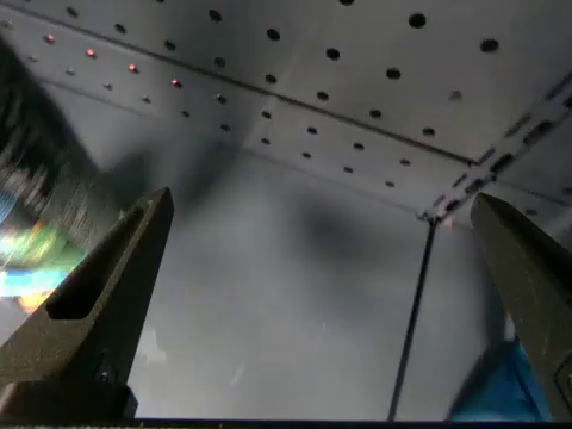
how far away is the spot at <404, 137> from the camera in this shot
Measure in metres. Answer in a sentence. I'd estimate 0.185 m.
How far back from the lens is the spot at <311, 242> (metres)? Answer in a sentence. It's 0.235 m away.
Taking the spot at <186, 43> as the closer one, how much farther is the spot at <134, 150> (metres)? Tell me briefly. Estimated 0.066 m.
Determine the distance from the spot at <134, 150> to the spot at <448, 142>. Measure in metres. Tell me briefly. Roughly 0.185 m in a straight line.
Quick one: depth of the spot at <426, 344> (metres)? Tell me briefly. Somewhere near 0.216 m.
